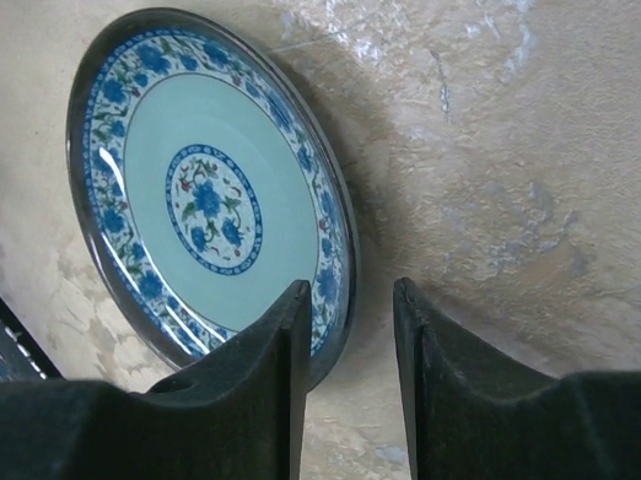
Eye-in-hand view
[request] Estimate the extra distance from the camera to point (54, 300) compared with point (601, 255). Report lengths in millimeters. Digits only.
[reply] 206
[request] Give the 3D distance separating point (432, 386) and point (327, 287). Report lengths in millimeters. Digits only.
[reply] 102
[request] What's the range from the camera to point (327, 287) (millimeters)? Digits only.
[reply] 168
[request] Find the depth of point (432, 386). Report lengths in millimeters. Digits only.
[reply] 67
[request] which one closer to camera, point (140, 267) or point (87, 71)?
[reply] point (87, 71)
